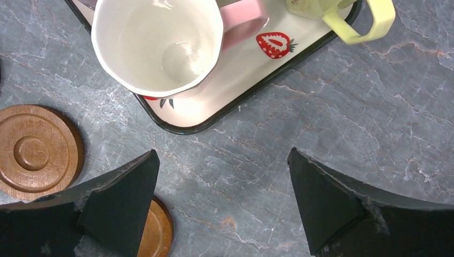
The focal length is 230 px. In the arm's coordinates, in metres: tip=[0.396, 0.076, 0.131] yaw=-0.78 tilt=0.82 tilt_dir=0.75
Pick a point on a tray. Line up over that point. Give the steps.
Tray: at (184, 116)
Going straight down, the gripper lands at: (220, 136)
Error right in the picture ≈ -0.040 m
Error up in the picture ≈ 0.024 m
Picture right, in the arm's axes = (cos(yaw), sin(yaw)) = (cos(-0.78), sin(-0.78)) = (0.711, -0.703)
Picture up, in the arm's axes = (-sin(yaw), cos(yaw)) = (0.703, 0.711)
Move = error right × picture right + error up × picture up = -0.040 × (0.711, -0.703) + 0.024 × (0.703, 0.711) = (-0.012, 0.045) m
Goal = tip + move = (0.396, 0.076) + (-0.012, 0.045) = (0.384, 0.121) m
Length of the move = √((-0.012)² + 0.045²) = 0.047 m
Already lined up (within 0.02 m)? 0.047 ≥ 0.02, so no
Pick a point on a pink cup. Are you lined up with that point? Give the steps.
Pink cup: at (147, 45)
Going straight down, the gripper lands at: (220, 136)
Error right in the picture ≈ -0.063 m
Error up in the picture ≈ 0.084 m
Picture right, in the arm's axes = (cos(yaw), sin(yaw)) = (cos(-0.78), sin(-0.78)) = (0.711, -0.703)
Picture up, in the arm's axes = (-sin(yaw), cos(yaw)) = (0.703, 0.711)
Move = error right × picture right + error up × picture up = -0.063 × (0.711, -0.703) + 0.084 × (0.703, 0.711) = (0.014, 0.104) m
Goal = tip + move = (0.396, 0.076) + (0.014, 0.104) = (0.410, 0.180) m
Length of the move = √(0.014² + 0.104²) = 0.105 m
Lined up (within 0.02 m)? 0.105 ≥ 0.02, so no
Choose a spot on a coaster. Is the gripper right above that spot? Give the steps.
Coaster: at (42, 145)
Going straight down, the gripper lands at: (220, 136)
Error right in the picture ≈ -0.203 m
Error up in the picture ≈ -0.010 m
Picture right, in the arm's axes = (cos(yaw), sin(yaw)) = (cos(-0.78), sin(-0.78)) = (0.711, -0.703)
Picture up, in the arm's axes = (-sin(yaw), cos(yaw)) = (0.703, 0.711)
Move = error right × picture right + error up × picture up = -0.203 × (0.711, -0.703) + (-0.010) × (0.703, 0.711) = (-0.151, 0.136) m
Goal = tip + move = (0.396, 0.076) + (-0.151, 0.136) = (0.245, 0.212) m
Length of the move = √((-0.151)² + 0.136²) = 0.203 m
Lined up (within 0.02 m)? 0.203 ≥ 0.02, so no
